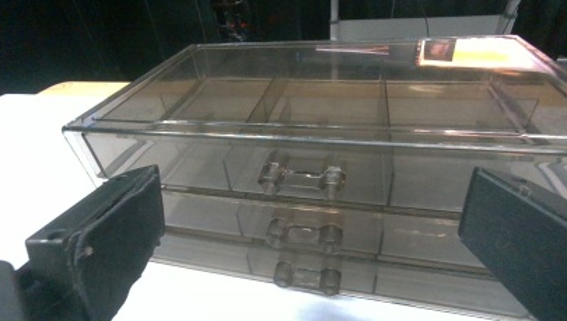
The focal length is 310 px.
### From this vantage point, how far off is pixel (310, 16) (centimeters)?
about 159.7 cm

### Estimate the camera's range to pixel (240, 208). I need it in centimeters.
about 14.9 cm

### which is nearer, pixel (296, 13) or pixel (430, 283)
pixel (430, 283)

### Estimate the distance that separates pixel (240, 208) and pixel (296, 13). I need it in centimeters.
about 160.1 cm

